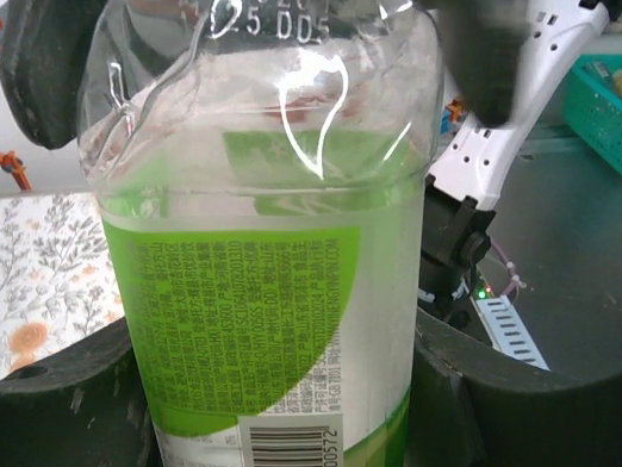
> how far away is the spot at pixel (514, 296) from the camera in this shot
Measure in centimetres. Answer in a sentence.
From the viewpoint of this photo, the spot at pixel (514, 296) is 57.6cm away.
> What depth does the camera see the spot at pixel (539, 54) at? Measure in centimetres. Answer in a sentence.
In this image, the depth of the spot at pixel (539, 54) is roughly 39.8cm.
> Which is the closer of the two, the spot at pixel (591, 131) or the spot at pixel (119, 44)? Answer in a sentence.
Of the spot at pixel (591, 131) and the spot at pixel (119, 44), the lower depth value goes to the spot at pixel (119, 44).
> The spot at pixel (266, 27) is how far from the camera? Measure in centimetres. Answer in a sentence.
From the lens, the spot at pixel (266, 27) is about 6.6cm away.
> What's the camera depth reading for the spot at pixel (156, 143)? Measure in centimetres. Answer in a sentence.
The depth of the spot at pixel (156, 143) is 6.6cm.
> What depth would a depth sensor at the camera report for the spot at pixel (375, 200)? Measure in centimetres. Answer in a sentence.
The spot at pixel (375, 200) is at a depth of 6.9cm.
> Q: distance between the spot at pixel (591, 131) and the spot at pixel (119, 44)? Measure in centimetres. Answer in a sentence.
The distance of the spot at pixel (591, 131) from the spot at pixel (119, 44) is about 87.1cm.
> Any idea how far the spot at pixel (539, 54) is from the spot at pixel (514, 296)? Measure in centimetres. Answer in a sentence.
The segment joining the spot at pixel (539, 54) and the spot at pixel (514, 296) has a length of 29.2cm.
